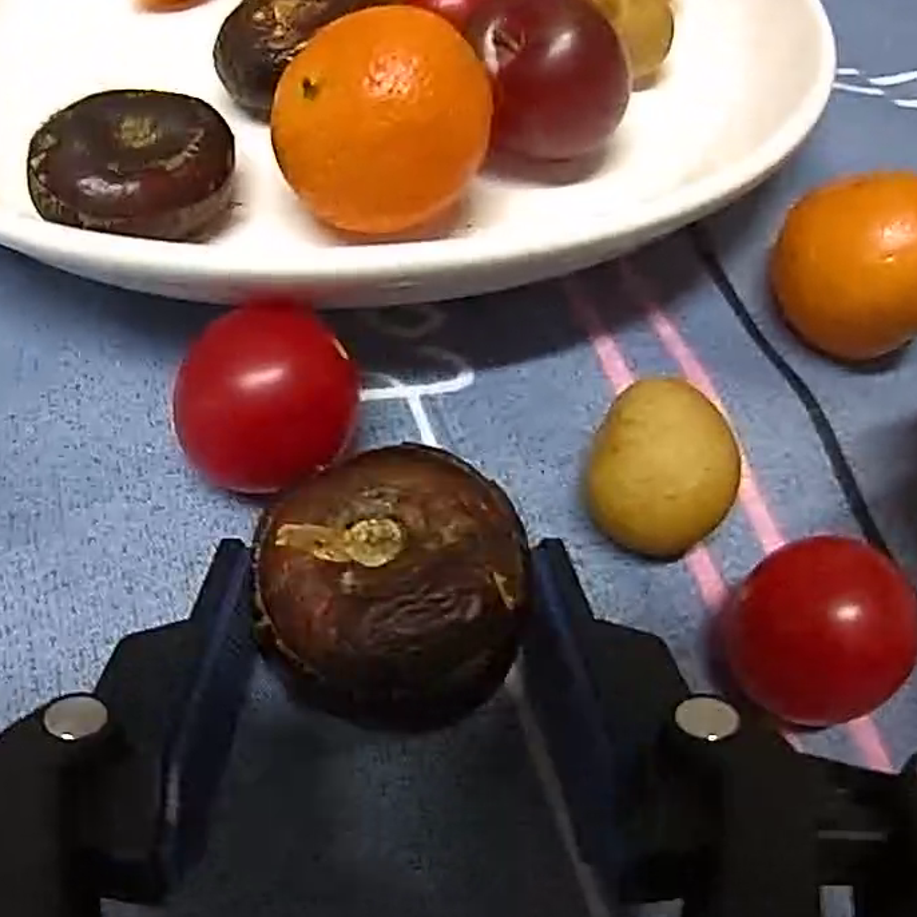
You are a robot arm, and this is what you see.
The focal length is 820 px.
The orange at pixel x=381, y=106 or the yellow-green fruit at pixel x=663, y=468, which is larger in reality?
orange
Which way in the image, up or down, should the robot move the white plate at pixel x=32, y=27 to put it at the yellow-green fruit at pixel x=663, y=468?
down
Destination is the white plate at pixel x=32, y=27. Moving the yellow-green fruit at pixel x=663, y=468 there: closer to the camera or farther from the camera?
farther
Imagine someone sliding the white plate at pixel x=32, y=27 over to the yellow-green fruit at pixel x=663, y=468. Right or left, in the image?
right
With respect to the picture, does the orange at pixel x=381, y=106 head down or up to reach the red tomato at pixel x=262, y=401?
down
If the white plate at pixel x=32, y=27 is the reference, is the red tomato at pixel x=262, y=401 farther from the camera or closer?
closer
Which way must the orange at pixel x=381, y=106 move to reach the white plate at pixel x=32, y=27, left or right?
left
